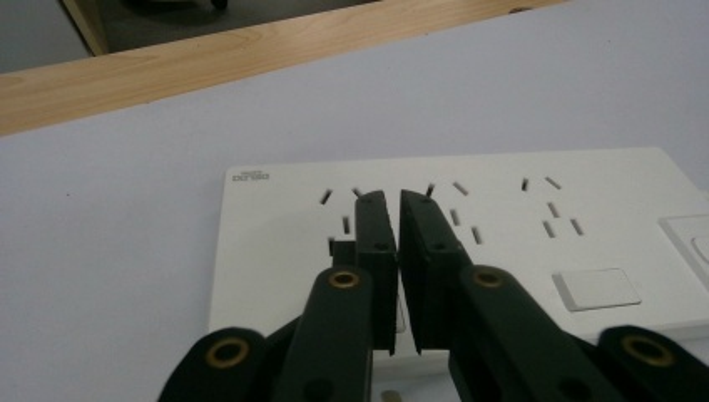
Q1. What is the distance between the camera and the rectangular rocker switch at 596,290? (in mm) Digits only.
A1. 130

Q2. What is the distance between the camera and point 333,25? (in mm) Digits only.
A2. 320

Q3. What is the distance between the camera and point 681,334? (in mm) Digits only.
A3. 131

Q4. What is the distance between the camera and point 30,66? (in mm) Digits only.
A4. 1061

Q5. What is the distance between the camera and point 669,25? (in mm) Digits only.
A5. 315

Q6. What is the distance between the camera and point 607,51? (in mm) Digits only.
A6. 284

